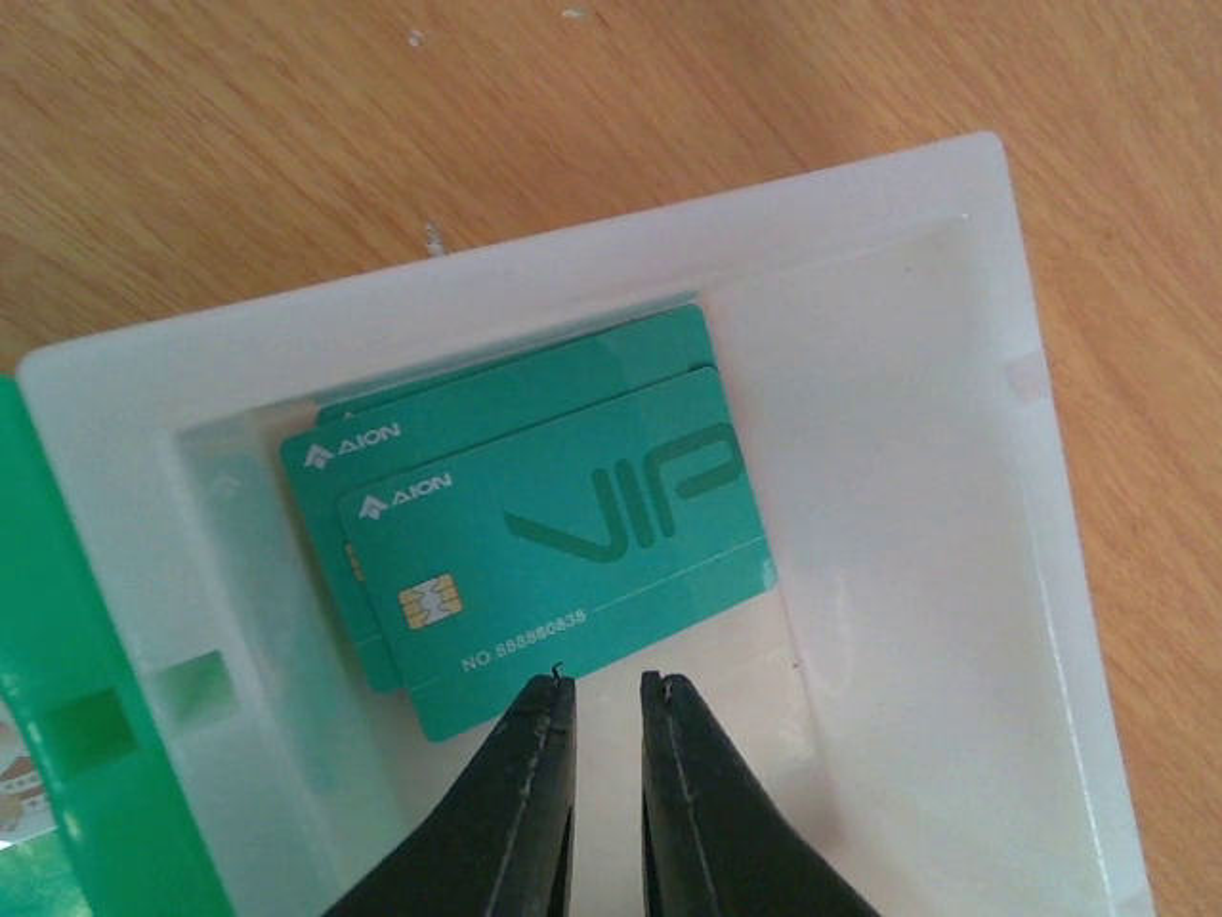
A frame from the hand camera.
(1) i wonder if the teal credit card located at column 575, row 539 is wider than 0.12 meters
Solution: no
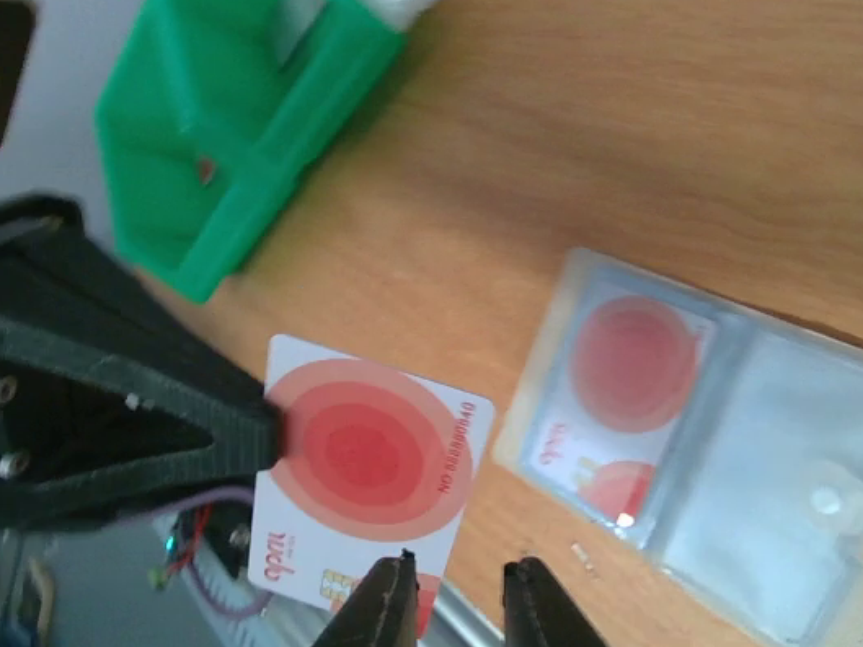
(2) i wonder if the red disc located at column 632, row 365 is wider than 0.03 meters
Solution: yes
